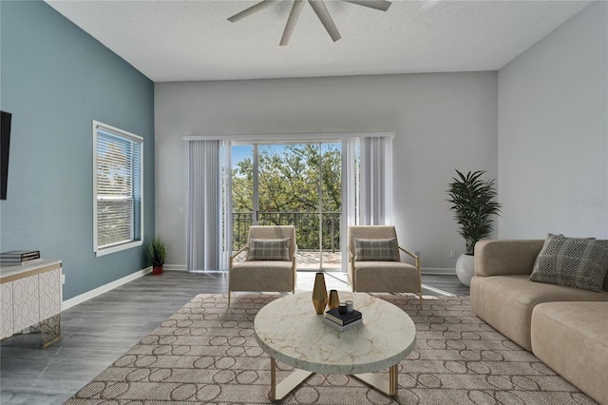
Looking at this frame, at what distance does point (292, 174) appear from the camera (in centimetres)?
498

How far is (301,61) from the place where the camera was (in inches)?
167

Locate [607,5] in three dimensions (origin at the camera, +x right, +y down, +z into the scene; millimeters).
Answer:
(2937, -1907, 2842)

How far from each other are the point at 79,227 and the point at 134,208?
111 cm

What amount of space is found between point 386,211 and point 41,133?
437cm

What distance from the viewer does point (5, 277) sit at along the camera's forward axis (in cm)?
209

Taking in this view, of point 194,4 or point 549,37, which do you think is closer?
point 194,4

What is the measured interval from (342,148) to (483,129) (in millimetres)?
2220

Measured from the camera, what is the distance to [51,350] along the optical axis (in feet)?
7.57

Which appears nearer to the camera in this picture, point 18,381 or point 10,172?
point 18,381

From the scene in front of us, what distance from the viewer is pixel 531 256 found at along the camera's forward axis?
9.37ft

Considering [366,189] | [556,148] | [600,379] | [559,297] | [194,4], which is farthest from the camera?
[366,189]

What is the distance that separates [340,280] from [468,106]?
3.39 m

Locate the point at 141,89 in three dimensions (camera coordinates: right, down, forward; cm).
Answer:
(-257, -178, 463)

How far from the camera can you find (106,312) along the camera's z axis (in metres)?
3.10

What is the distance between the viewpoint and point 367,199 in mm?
4641

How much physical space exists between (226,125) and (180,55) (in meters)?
1.21

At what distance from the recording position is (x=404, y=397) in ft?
5.66

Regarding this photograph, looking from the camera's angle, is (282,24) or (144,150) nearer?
(282,24)

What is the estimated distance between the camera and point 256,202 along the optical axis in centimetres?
492

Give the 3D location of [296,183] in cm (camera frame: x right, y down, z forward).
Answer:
(-12, -32, 500)

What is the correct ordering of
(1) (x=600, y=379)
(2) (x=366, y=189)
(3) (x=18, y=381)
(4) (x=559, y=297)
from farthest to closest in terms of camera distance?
(2) (x=366, y=189) > (4) (x=559, y=297) > (3) (x=18, y=381) > (1) (x=600, y=379)

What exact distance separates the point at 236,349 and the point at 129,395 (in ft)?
2.47
